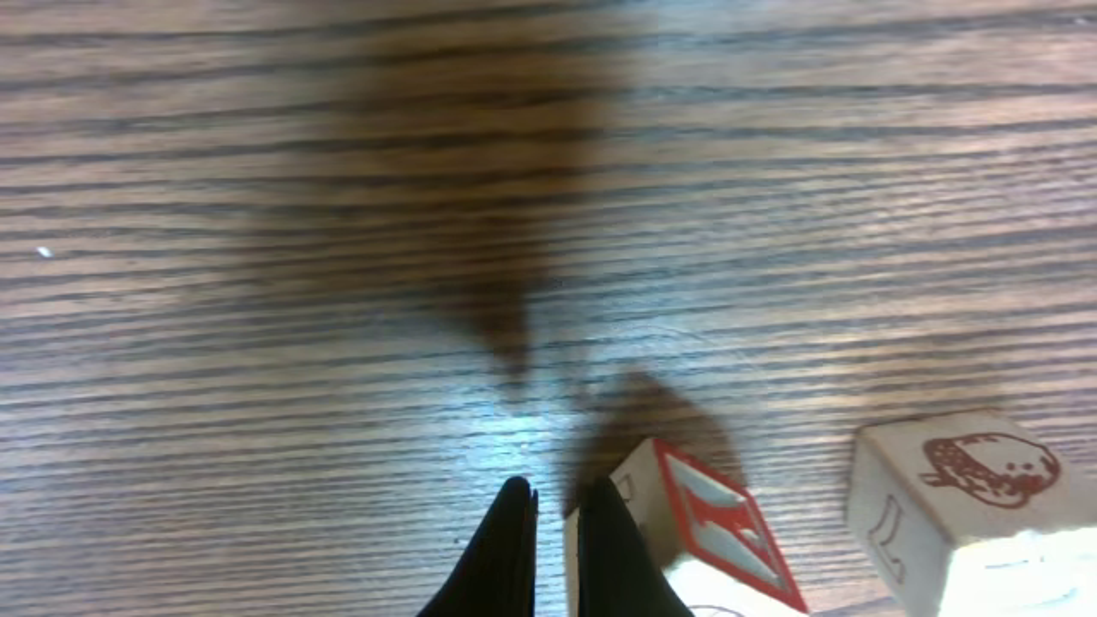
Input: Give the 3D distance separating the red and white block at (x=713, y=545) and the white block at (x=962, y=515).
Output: approximately 4.2 cm
